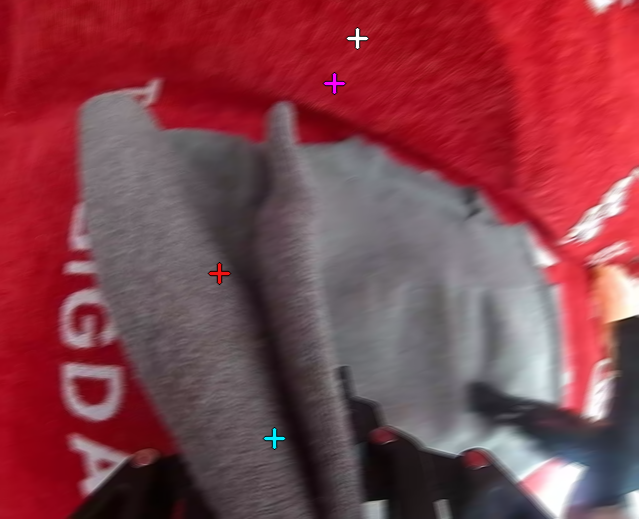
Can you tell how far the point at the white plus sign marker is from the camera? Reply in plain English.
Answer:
0.135 m, roughly.
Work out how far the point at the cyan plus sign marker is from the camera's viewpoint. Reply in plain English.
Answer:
0.071 m.
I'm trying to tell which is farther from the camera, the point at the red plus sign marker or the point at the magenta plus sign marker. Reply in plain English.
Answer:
My answer is the point at the magenta plus sign marker.
